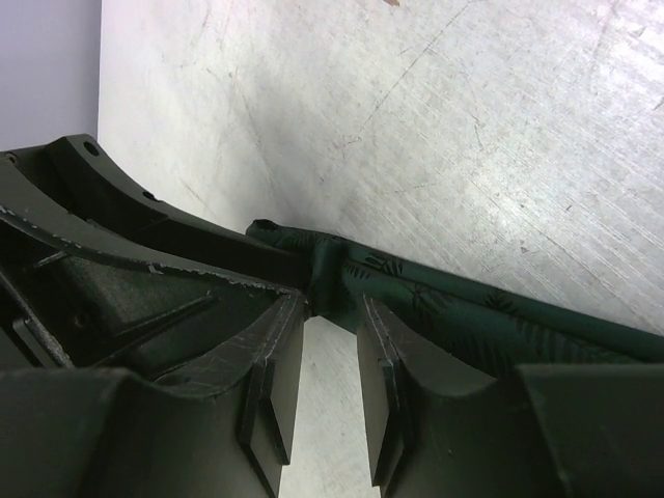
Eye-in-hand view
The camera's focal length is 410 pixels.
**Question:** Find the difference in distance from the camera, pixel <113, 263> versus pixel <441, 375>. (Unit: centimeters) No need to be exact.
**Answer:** Roughly 6 cm farther from the camera.

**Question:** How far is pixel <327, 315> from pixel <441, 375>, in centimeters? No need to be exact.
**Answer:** Close to 11 cm.

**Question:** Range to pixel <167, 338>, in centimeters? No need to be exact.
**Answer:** About 15 cm from the camera.

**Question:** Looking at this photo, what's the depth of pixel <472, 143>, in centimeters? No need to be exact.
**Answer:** Close to 13 cm.

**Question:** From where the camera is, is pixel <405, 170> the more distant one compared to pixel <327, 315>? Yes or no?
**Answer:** No.

